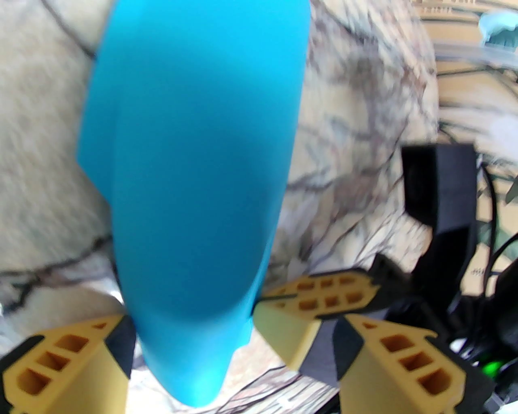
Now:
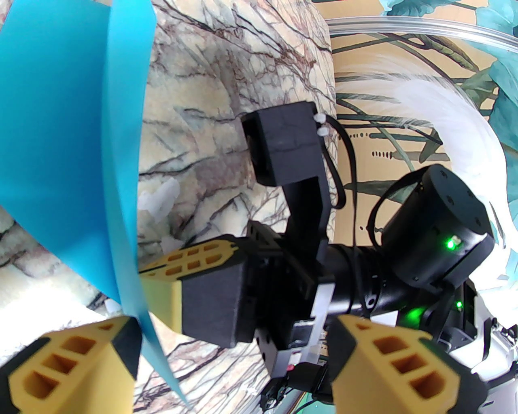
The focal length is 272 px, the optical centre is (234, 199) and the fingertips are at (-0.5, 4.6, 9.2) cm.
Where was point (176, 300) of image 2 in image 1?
[307, 339]
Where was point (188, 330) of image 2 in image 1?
[306, 369]
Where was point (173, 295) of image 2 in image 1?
[305, 334]
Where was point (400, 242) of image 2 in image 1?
[507, 293]
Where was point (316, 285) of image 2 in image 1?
[451, 339]
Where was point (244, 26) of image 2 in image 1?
[378, 37]
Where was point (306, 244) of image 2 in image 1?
[438, 291]
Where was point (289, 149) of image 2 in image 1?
[456, 192]
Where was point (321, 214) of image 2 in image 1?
[463, 263]
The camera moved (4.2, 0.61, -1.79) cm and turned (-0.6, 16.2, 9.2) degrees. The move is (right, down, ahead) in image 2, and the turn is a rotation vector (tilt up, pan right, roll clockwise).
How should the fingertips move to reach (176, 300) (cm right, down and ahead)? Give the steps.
Match in image 1: (307, 339)
Lens distortion: too large to triangulate
Estimated depth ≈ 13.0 cm
Right of the camera ≈ -3.0 cm
Down from the camera ≈ 5.2 cm
Offset = (right, down, depth) - fingertips = (-3.0, 5.2, 13.0) - (-0.5, 4.6, 9.2) = (-2.5, 0.6, 3.8) cm
If I closed now, would that point be between the fingertips? no
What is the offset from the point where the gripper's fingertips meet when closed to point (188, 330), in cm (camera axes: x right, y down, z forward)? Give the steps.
Match in image 1: (306, 369)
Lens distortion: too large to triangulate
Estimated depth ≈ 13.6 cm
Right of the camera ≈ -2.5 cm
Down from the camera ≈ 7.3 cm
Offset = (right, down, depth) - fingertips = (-2.5, 7.3, 13.6) - (-0.5, 4.6, 9.2) = (-2.0, 2.7, 4.4) cm
If I closed now, would that point be between the fingertips? no
